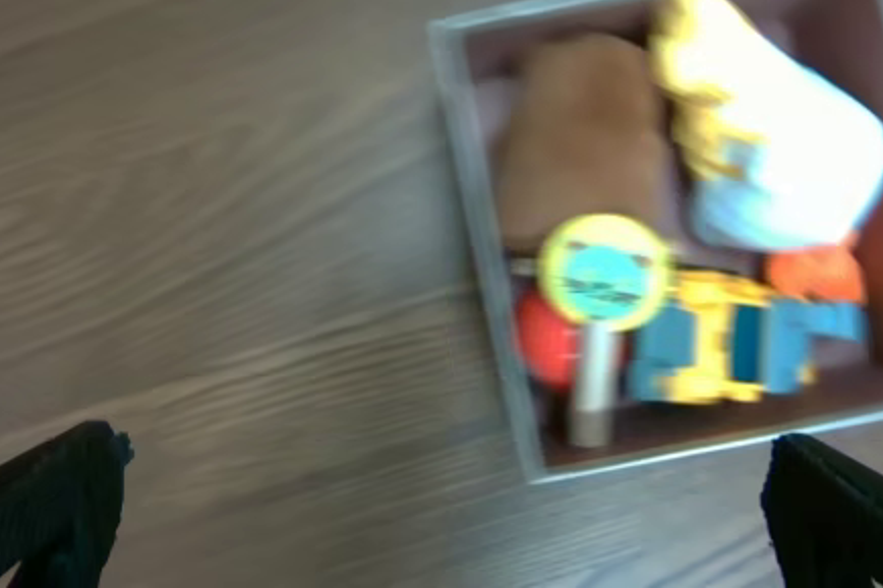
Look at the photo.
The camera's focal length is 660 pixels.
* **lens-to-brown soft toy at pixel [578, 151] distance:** 27.4 cm
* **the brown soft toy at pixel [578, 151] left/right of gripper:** right
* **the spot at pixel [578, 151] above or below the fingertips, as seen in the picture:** above
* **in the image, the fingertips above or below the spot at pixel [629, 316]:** below
